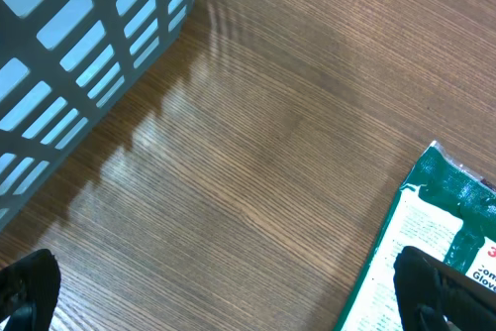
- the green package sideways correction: right by 18.3 cm
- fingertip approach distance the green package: 13.7 cm
